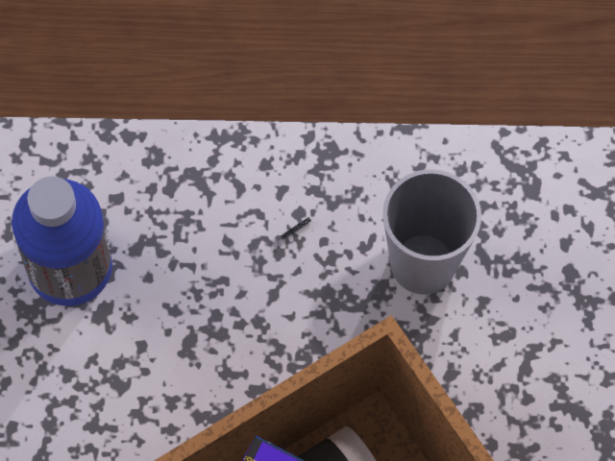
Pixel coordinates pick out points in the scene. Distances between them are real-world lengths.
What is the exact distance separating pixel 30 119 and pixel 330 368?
0.334 meters

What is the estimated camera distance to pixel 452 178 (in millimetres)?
1337

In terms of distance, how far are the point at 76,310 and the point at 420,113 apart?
1.070 meters

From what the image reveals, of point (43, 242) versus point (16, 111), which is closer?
point (43, 242)

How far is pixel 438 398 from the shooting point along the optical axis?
124.8 centimetres

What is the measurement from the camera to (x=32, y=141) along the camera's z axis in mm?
1443

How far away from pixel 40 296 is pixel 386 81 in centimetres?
108.5

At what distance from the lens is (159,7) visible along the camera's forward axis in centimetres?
245.6

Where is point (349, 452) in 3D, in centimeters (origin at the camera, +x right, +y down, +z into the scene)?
(2.7, 14.4, 129.7)

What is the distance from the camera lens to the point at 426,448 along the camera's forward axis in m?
1.338

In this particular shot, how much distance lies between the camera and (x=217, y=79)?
241.9cm

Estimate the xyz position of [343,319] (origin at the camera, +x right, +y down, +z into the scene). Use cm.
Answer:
(2.5, 6.2, 139.5)

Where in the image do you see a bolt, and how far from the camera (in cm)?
(291, 230), 141.4 cm

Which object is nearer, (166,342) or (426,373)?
(426,373)

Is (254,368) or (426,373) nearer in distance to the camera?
(426,373)

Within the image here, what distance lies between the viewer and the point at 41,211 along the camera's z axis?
4.233 feet

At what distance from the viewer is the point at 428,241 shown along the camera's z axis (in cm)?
141.3

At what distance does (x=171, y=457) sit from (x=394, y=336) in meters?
0.159
